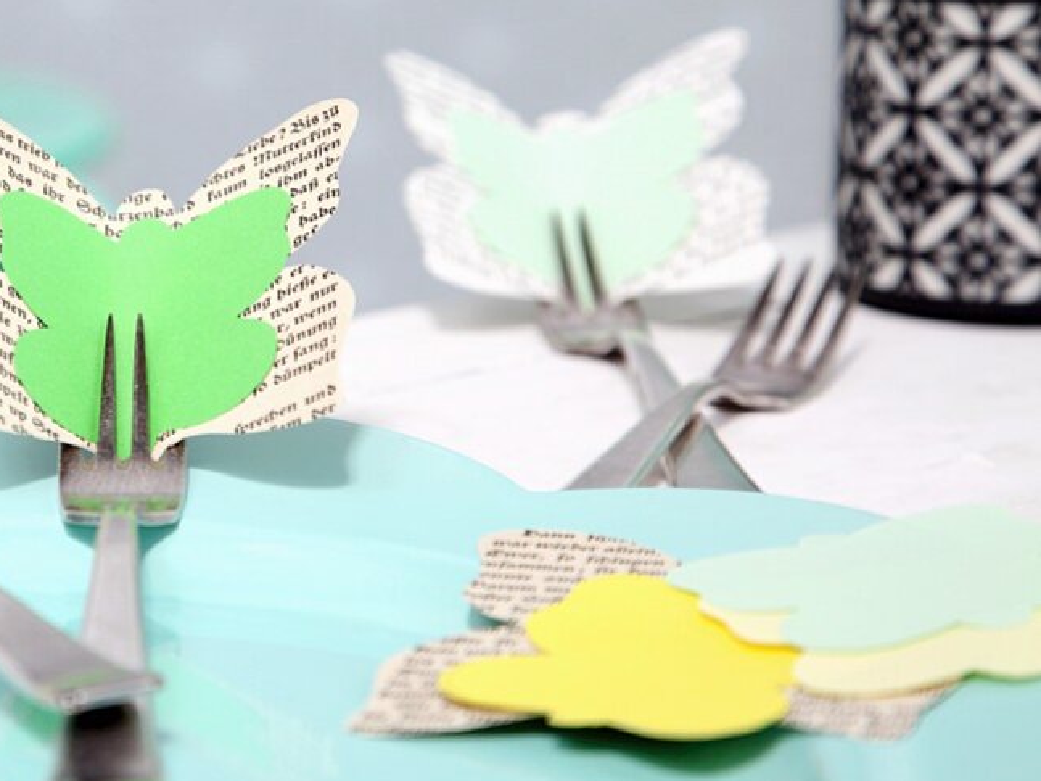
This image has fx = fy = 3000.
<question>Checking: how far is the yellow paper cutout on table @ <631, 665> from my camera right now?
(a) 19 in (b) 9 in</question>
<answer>a</answer>
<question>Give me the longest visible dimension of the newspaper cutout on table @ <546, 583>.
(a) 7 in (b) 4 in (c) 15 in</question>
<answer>b</answer>
